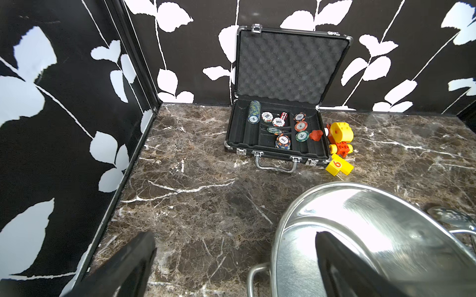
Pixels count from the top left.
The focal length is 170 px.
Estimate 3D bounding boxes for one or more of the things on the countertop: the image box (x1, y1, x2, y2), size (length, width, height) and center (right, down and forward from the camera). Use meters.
1. yellow number block: [326, 154, 354, 176], [0.059, 0.054, 0.030], [0.279, 0.050, 0.467] m
2. yellow red toy train: [326, 122, 354, 176], [0.145, 0.073, 0.070], [0.292, 0.001, 0.480] m

